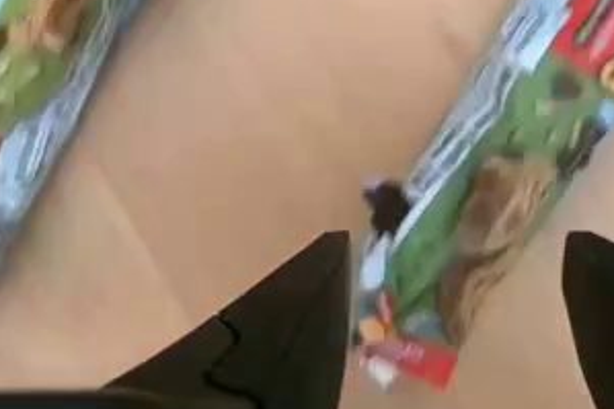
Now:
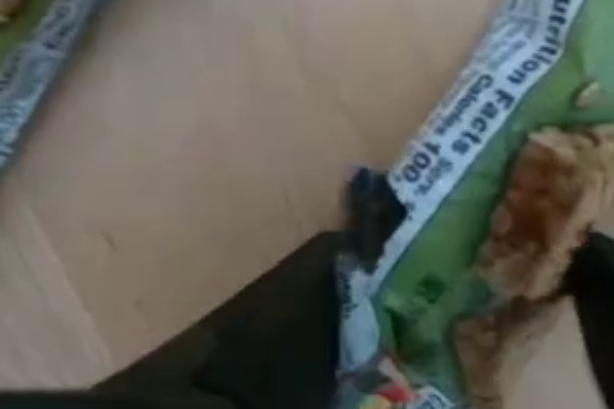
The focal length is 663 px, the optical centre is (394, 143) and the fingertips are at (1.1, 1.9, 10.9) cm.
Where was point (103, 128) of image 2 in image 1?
[136, 108]
